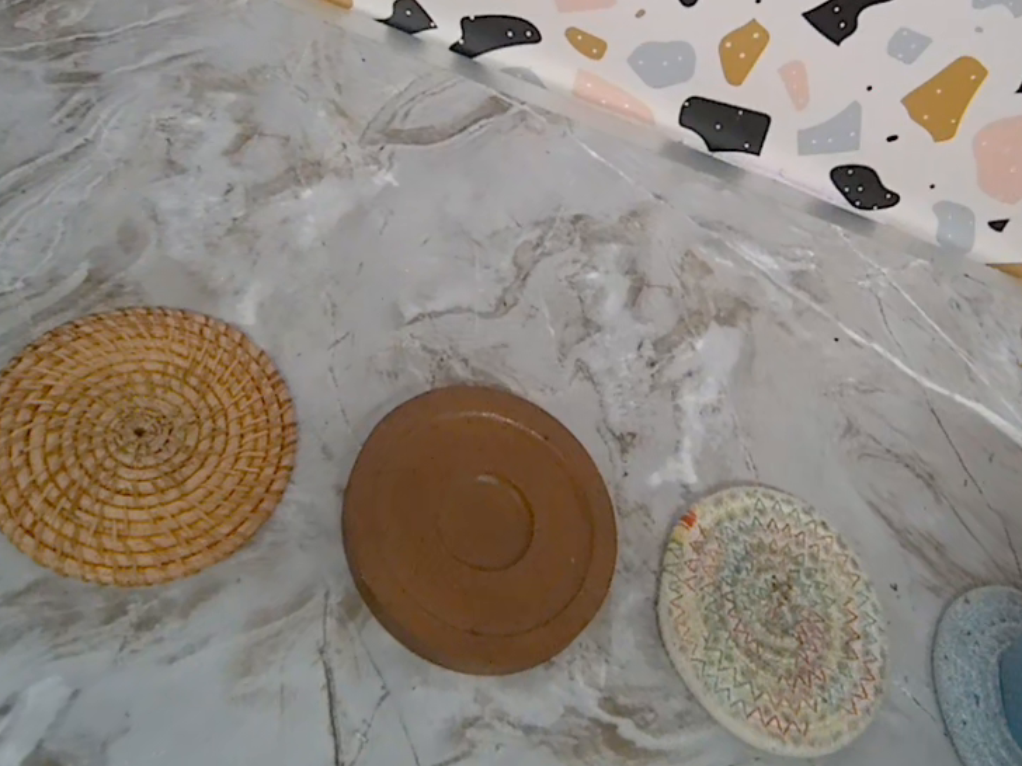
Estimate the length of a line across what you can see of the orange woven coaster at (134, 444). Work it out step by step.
Actual span ≈ 10.4 cm
Edge pixels: (136, 306), (136, 585)
Span in pixels = 585 - 306 = 279 px
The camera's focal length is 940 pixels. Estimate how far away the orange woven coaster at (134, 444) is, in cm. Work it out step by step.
Depth = focal length * actual span / span in pixels = 940 * 10.4 / 279 = 35.0 cm
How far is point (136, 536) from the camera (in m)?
0.327
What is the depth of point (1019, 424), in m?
0.529
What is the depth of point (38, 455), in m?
0.332
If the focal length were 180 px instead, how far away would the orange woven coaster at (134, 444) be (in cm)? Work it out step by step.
Depth = focal length * actual span / span in pixels = 180 * 10.4 / 279 = 6.7 cm
